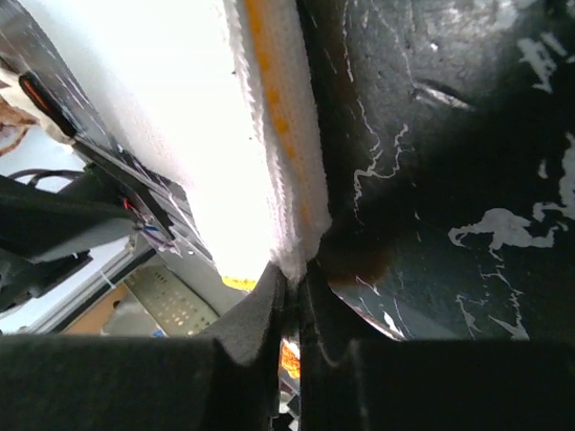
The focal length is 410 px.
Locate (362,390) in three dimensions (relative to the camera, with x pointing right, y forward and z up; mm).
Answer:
(6, 30, -13)

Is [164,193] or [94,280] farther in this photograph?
[94,280]

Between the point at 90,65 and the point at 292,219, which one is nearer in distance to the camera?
the point at 292,219

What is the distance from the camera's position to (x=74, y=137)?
1.556 ft

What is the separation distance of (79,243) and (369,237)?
5.65 inches

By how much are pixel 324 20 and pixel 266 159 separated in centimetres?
2.9

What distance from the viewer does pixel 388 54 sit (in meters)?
0.065

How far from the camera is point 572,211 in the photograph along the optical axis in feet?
0.196

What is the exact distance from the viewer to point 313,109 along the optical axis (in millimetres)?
85

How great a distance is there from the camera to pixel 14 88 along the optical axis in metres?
0.487

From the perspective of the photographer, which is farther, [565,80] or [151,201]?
[151,201]

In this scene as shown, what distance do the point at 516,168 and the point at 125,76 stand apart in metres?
0.121

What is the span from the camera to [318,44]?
0.246 feet

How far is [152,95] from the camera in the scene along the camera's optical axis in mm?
130

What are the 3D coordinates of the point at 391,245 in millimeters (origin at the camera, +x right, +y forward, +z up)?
(27, 108, -8)

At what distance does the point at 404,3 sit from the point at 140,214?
0.397 metres

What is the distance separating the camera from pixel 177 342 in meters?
0.033

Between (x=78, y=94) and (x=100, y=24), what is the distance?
0.189 meters

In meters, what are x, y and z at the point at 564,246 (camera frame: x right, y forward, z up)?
(0.045, 0.065, -0.005)

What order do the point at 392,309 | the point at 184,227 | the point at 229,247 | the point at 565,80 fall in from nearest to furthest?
the point at 565,80 → the point at 392,309 → the point at 229,247 → the point at 184,227

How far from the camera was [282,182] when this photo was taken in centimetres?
9.1

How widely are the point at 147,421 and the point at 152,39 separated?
3.99 inches

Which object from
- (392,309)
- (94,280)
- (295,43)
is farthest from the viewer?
(94,280)
